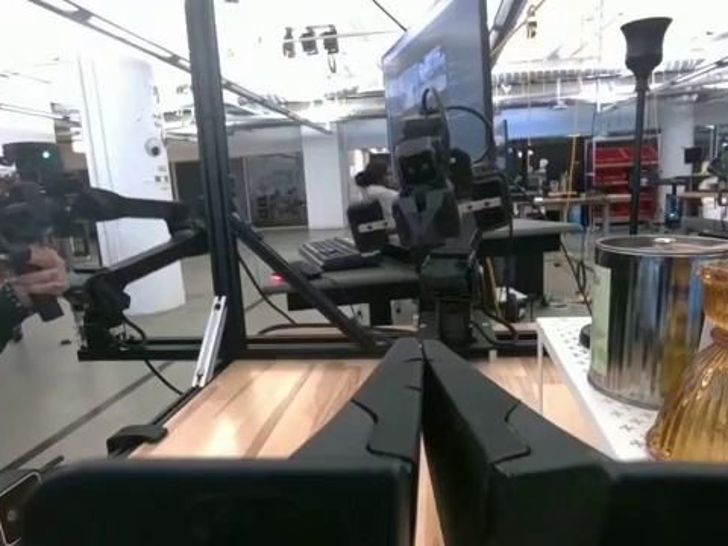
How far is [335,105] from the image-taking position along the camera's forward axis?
442.4 cm

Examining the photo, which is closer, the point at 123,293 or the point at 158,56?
the point at 123,293

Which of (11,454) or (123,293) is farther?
(11,454)

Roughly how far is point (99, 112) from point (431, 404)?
3.73 metres

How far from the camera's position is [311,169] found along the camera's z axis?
453.3cm

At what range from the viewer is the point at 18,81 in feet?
12.52

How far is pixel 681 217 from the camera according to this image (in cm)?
460.4

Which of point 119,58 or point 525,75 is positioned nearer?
point 119,58

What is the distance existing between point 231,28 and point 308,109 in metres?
0.88

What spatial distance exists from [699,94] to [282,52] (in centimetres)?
391.2

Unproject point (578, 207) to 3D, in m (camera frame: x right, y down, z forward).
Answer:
(2.089, -0.640, 4.754)

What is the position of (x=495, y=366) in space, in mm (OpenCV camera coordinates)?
(190, 135, 710)

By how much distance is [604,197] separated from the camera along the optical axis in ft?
14.86

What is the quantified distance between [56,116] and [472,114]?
4.10 m

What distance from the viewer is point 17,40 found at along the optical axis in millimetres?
3484

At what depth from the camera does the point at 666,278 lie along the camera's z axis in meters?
0.26

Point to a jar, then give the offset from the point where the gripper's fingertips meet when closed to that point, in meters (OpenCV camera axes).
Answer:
(645, 310), offset (0.142, 0.001, 0.159)

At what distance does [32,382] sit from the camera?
8.108ft
